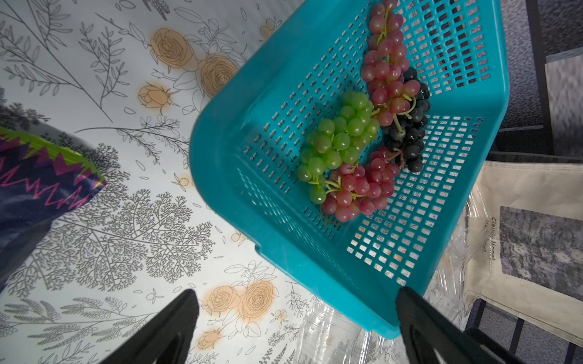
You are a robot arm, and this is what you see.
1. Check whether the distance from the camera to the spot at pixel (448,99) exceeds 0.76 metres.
no
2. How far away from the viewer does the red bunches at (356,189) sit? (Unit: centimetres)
24.5 centimetres
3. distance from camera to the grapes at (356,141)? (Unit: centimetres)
23.4 centimetres
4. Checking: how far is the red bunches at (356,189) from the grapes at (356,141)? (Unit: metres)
0.053 metres
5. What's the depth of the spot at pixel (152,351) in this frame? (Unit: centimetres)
6.5 centimetres
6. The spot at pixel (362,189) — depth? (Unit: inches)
9.5 inches
